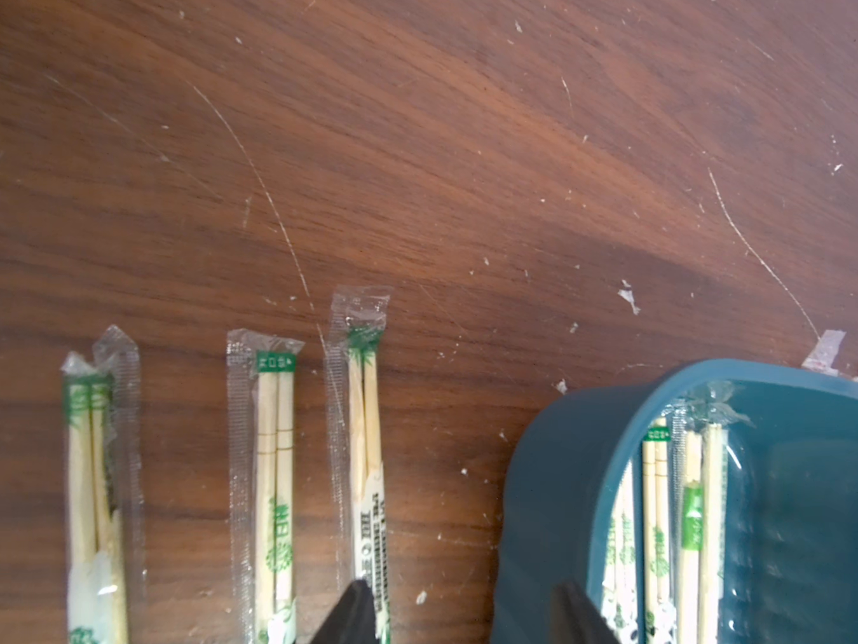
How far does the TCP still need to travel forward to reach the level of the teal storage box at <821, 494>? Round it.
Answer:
Roughly 0.09 m.
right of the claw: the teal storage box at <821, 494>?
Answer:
Yes.
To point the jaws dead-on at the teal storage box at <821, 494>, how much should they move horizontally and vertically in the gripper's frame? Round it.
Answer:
0.17 m right / 0.06 m down.
